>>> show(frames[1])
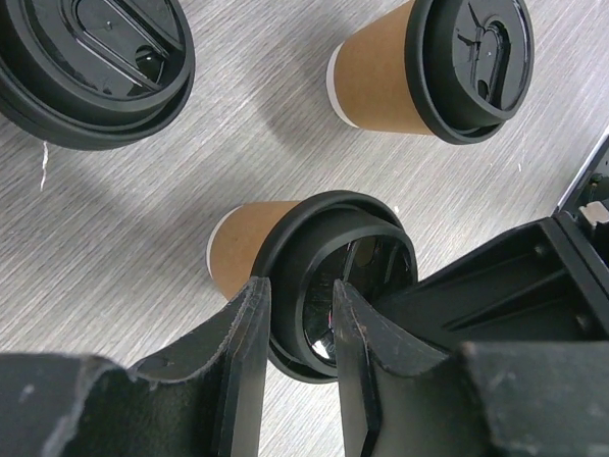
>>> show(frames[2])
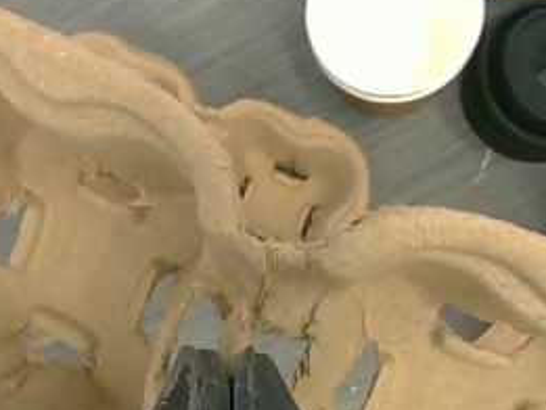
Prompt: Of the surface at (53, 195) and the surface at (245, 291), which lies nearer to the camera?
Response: The surface at (245, 291).

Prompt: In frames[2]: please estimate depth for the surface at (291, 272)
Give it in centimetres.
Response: 15.0cm.

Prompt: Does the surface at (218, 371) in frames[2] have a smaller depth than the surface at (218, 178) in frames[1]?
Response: Yes.

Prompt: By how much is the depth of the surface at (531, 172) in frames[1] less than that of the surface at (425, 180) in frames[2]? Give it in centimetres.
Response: 7.8cm.

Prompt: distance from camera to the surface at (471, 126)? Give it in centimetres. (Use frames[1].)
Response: 21.1cm.

